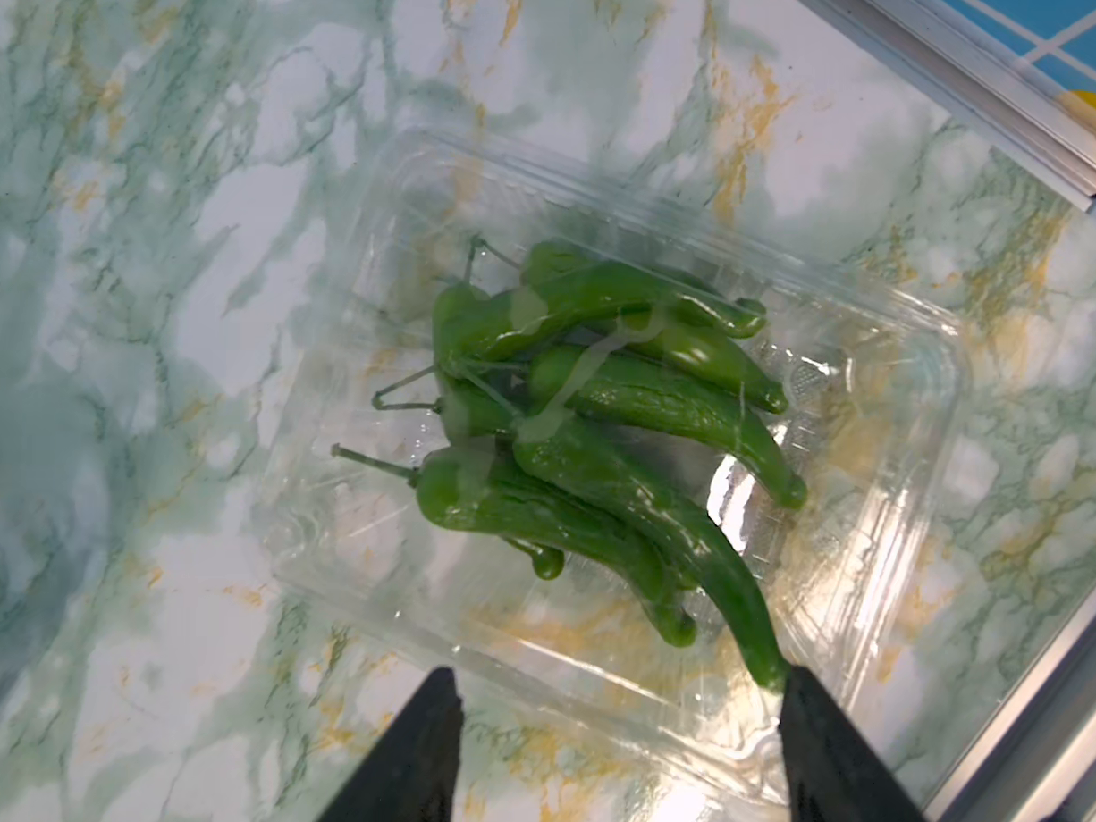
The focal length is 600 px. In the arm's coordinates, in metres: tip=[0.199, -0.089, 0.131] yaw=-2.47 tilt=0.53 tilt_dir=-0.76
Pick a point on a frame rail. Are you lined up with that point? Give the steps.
Frame rail: at (918, 44)
Spot straight below the gripper: (622, 565)
Error right in the picture ~ 0.103 m
Error up in the picture ~ 0.166 m
Picture right, in the arm's axes = (cos(yaw), sin(yaw)) = (cos(-2.47), sin(-2.47)) = (-0.783, -0.622)
Picture up, in the arm's axes = (-sin(yaw), cos(yaw)) = (0.622, -0.783)
Move = error right * picture right + error up * picture up = 0.103 * (-0.783, -0.622) + 0.166 * (0.622, -0.783) = (0.023, -0.194) m
Goal = tip + move = (0.199, -0.089) + (0.023, -0.194) = (0.222, -0.283) m
Distance to move = sqrt(0.023**2 + (-0.194)**2) = 0.195 m
Lined up (within 0.02 m)? 0.195 >= 0.02, so no
